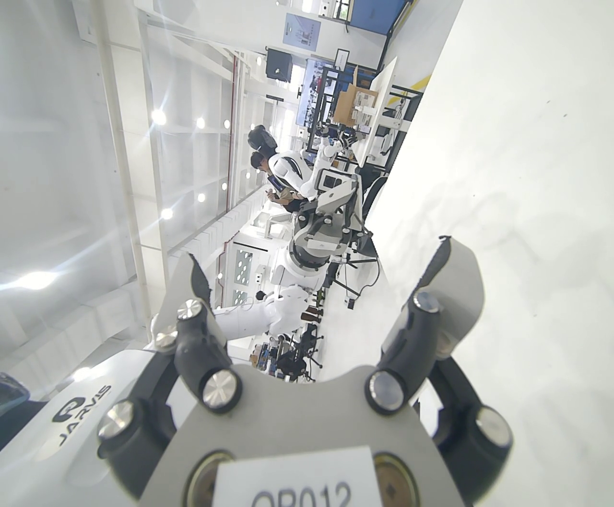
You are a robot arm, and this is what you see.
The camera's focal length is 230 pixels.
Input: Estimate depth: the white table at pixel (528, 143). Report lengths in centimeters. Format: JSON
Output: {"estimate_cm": 20}
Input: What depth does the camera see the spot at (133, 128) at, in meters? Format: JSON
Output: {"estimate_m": 2.90}
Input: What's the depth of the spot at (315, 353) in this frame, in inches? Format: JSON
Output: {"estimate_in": 176}
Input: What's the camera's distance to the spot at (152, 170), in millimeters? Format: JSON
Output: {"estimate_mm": 3154}
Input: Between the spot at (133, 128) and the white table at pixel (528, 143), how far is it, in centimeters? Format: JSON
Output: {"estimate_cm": 403}
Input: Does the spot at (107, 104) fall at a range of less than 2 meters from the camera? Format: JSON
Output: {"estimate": false}
